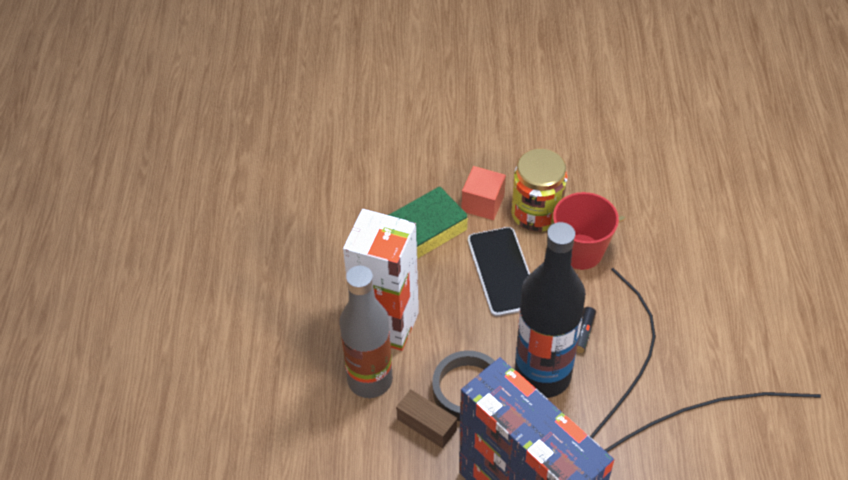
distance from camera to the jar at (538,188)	1.57 m
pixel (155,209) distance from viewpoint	1.68 m
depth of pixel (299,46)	1.89 m
